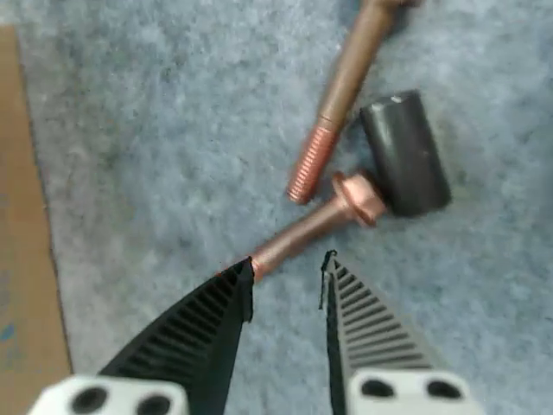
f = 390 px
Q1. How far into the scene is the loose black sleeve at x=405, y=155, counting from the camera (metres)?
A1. 0.111

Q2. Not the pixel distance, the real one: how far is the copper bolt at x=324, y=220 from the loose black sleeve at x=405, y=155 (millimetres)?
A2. 33

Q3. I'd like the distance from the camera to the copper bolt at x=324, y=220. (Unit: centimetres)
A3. 12.7

